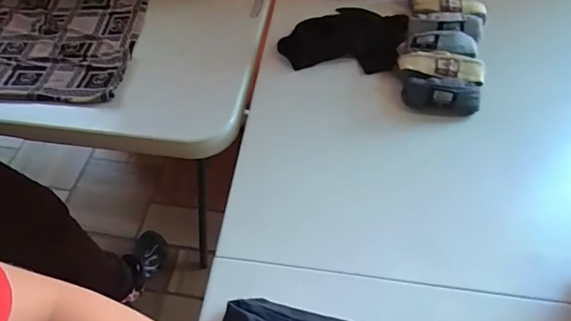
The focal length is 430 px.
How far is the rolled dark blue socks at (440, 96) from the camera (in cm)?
69.0
